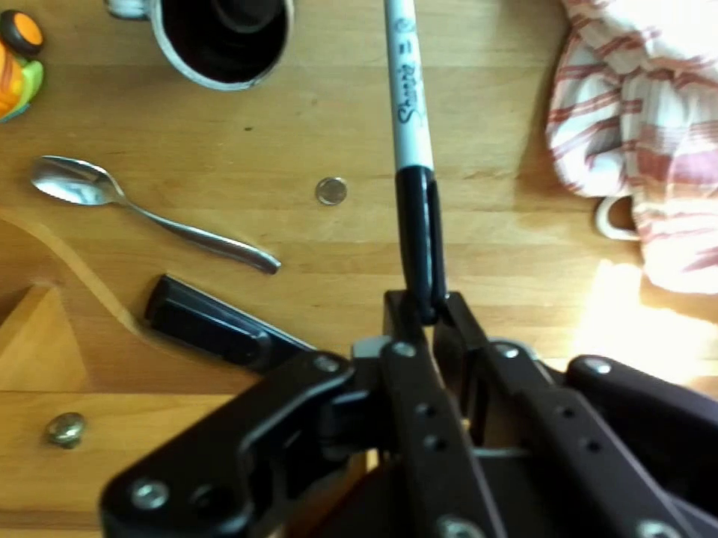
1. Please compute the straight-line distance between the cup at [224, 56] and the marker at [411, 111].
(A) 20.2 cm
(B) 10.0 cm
(A)
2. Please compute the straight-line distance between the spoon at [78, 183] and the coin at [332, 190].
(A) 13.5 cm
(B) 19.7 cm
(B)
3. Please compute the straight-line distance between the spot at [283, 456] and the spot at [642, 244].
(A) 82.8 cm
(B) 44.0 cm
(B)
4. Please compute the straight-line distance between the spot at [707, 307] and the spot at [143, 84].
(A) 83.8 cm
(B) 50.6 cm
(B)
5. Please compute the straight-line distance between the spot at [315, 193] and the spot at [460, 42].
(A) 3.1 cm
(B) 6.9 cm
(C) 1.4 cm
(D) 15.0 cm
(D)
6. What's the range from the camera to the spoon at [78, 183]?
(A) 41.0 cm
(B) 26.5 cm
(A)
